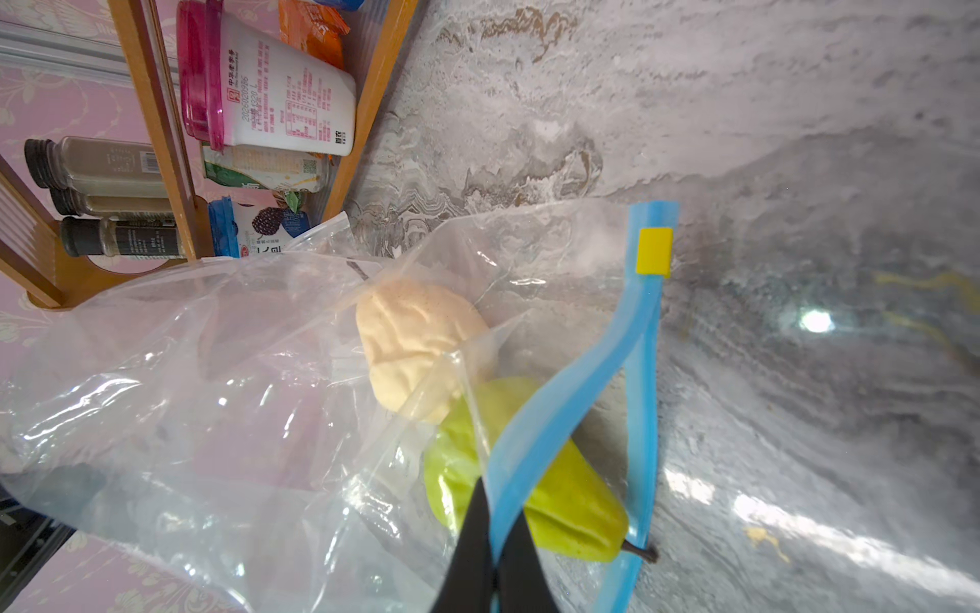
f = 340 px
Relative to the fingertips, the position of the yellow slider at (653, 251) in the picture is higher.
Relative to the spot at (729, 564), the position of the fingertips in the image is higher.
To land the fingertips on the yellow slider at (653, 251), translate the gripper 5.4 centimeters to the right, 5.0 centimeters up and 4.8 centimeters forward.
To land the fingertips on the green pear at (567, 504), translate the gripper 3.0 centimeters to the right, 4.0 centimeters down and 2.6 centimeters forward.
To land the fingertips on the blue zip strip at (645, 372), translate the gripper 6.1 centimeters to the right, 0.3 centimeters up and 4.9 centimeters forward.
